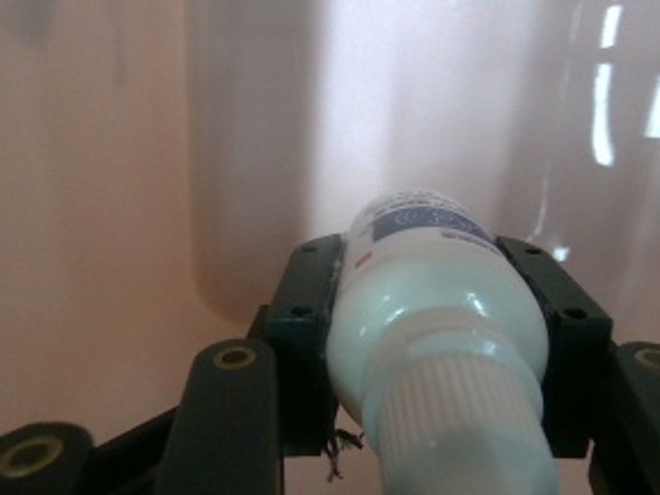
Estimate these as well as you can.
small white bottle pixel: (429, 335)
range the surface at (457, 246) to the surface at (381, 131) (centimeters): 8
